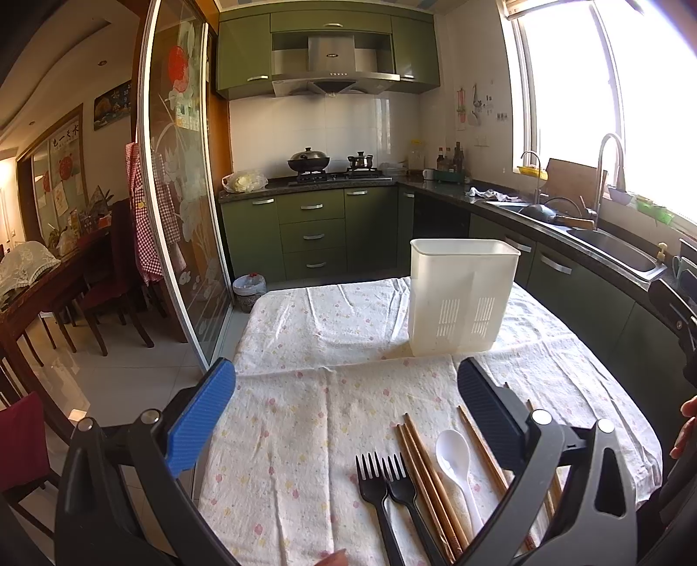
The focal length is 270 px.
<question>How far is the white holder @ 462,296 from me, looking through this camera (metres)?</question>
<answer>It's 0.315 m away.</answer>
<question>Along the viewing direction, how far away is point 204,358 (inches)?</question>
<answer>Approximately 48.0 in.</answer>
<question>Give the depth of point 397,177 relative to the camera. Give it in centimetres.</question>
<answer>It's 202.4 cm away.</answer>
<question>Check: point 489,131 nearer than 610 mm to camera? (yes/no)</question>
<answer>No</answer>
